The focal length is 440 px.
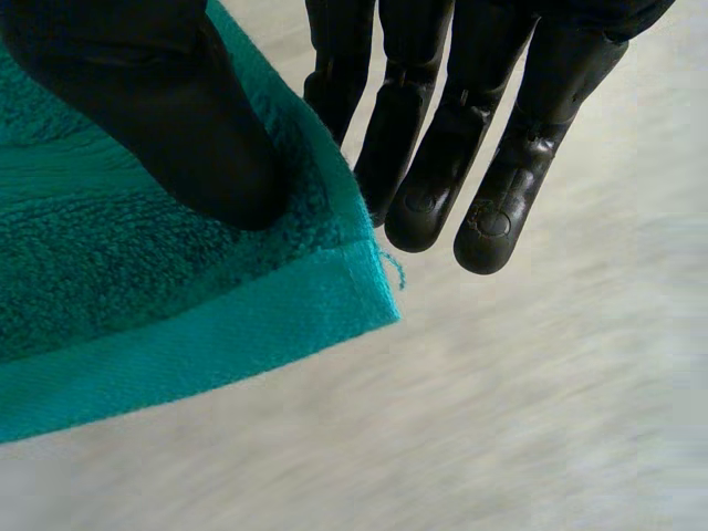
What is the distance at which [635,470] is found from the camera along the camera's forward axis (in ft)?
1.96

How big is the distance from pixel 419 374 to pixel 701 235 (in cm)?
47.0

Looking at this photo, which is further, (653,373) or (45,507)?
(653,373)

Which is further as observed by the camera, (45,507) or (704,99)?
(704,99)

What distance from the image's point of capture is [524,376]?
0.58 meters

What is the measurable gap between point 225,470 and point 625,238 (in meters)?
0.62

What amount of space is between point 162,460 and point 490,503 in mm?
417

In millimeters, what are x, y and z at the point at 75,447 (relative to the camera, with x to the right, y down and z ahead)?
(-319, 216, 502)

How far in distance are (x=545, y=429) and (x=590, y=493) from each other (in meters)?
0.11

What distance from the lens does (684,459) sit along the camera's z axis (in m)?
0.61

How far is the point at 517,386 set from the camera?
0.58 metres

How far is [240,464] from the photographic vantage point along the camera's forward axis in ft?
1.73

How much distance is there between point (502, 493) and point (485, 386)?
0.14 meters

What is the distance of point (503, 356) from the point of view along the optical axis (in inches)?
22.94

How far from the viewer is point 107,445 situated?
0.51 meters

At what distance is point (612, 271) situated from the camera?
616mm

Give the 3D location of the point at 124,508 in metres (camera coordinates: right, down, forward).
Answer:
(-0.264, 0.288, 0.504)

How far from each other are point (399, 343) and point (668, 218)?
436mm

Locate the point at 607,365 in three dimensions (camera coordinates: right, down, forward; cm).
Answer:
(36.0, 14.5, 60.3)

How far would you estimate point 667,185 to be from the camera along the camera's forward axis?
23.97 inches
